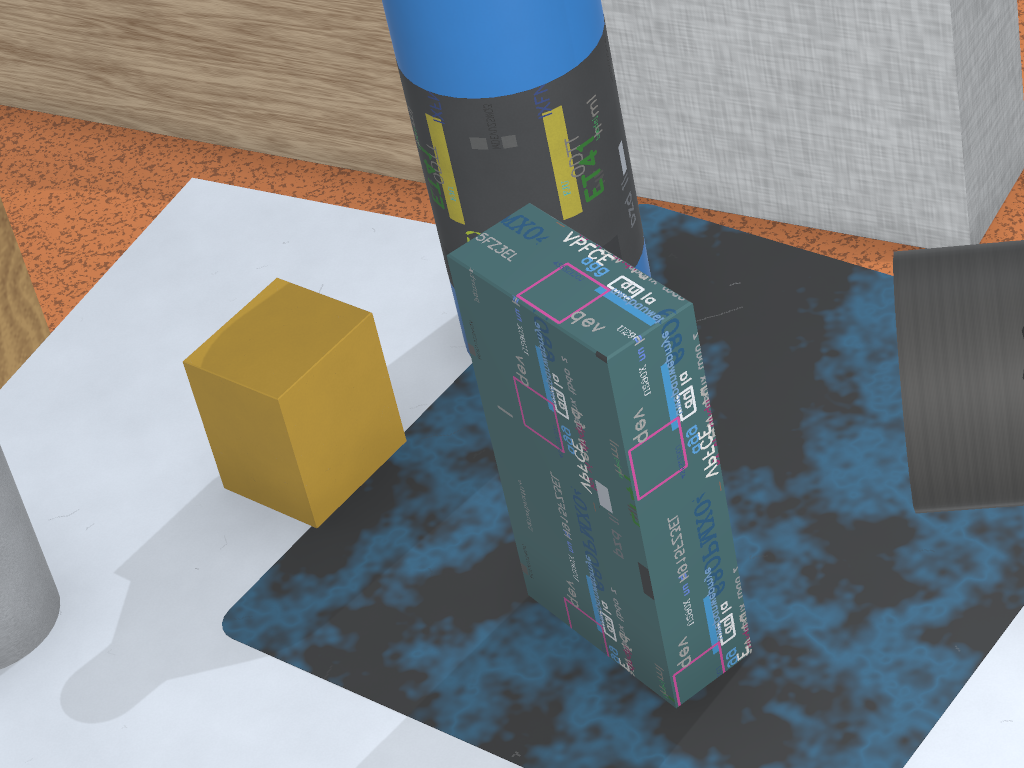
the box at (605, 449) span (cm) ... 19
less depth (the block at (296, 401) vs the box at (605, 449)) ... box
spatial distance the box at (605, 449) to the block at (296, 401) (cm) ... 19
